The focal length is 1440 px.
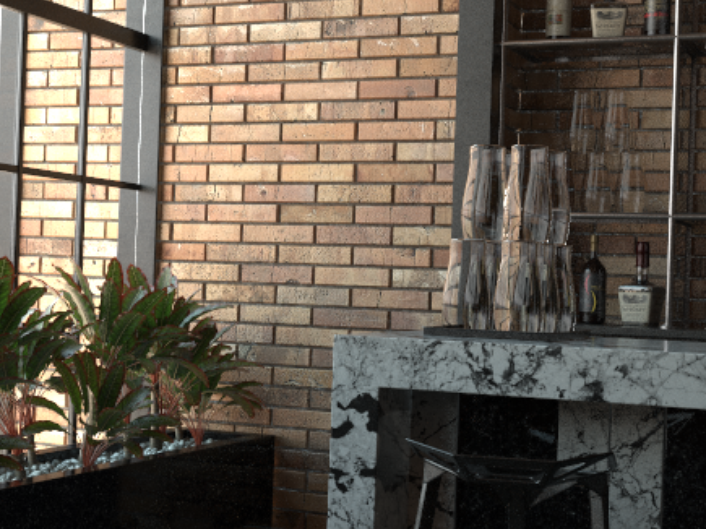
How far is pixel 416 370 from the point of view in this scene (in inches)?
113

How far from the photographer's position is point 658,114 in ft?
16.6

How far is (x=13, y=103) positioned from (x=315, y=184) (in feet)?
3.69

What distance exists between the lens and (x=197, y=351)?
465 cm

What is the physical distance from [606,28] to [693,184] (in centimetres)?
62

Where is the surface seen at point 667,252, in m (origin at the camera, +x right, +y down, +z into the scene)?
(0.99, -0.04, 4.67)

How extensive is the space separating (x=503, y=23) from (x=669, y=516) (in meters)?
2.37

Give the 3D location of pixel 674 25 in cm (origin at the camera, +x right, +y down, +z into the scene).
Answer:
(110, -82, 506)

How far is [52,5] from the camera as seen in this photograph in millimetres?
4699

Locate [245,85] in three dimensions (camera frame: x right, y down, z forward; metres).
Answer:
(-0.39, -0.65, 5.18)

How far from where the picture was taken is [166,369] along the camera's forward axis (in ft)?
15.4

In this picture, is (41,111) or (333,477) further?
(41,111)

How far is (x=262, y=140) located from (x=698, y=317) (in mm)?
1622

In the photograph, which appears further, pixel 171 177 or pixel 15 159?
pixel 171 177

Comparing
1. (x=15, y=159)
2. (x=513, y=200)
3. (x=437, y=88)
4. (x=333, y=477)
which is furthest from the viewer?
(x=437, y=88)

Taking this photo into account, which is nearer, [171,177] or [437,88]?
[437,88]

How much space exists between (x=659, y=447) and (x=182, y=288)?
266 centimetres

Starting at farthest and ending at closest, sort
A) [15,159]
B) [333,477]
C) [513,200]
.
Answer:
1. [15,159]
2. [513,200]
3. [333,477]

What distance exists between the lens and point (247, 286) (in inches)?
203

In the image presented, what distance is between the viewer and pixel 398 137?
4.96 m

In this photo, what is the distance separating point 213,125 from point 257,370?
90 cm

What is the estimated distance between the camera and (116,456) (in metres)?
4.57

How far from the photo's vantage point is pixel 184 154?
207 inches
